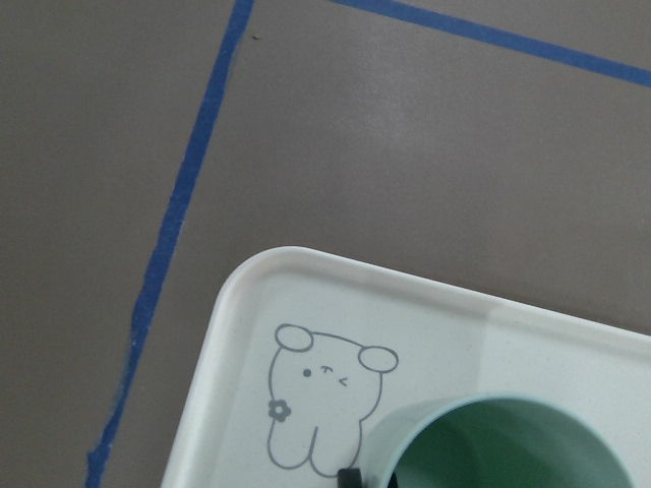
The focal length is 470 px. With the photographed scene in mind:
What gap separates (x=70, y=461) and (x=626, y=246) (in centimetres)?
29.1

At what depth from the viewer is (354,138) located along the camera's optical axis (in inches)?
9.54

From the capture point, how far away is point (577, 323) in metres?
0.235

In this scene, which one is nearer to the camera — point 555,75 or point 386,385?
point 386,385

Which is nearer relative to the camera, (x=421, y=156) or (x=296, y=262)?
(x=296, y=262)

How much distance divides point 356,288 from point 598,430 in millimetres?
137

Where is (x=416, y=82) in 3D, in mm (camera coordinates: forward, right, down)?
(251, 49, -85)

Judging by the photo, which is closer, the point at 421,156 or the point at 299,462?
the point at 299,462

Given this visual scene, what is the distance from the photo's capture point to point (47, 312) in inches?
8.46

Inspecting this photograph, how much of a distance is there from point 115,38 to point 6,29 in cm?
5.3

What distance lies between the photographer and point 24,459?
204 mm

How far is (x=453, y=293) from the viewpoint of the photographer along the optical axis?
9.07 inches

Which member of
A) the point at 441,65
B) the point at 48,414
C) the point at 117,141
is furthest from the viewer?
the point at 441,65

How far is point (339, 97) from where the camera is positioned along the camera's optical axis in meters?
0.245

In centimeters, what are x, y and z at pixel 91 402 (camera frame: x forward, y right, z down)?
(21.0, -10.5, 7.2)

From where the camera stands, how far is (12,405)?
0.679 ft

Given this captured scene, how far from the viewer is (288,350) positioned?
218 mm

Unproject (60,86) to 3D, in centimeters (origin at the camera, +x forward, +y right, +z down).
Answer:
(23.2, -13.1, -7.7)

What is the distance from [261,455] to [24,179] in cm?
17.1

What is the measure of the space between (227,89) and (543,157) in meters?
0.171

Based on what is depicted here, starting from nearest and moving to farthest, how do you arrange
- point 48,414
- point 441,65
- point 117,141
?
point 48,414 < point 117,141 < point 441,65

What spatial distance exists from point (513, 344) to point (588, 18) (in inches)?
7.54

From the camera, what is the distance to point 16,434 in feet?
0.673
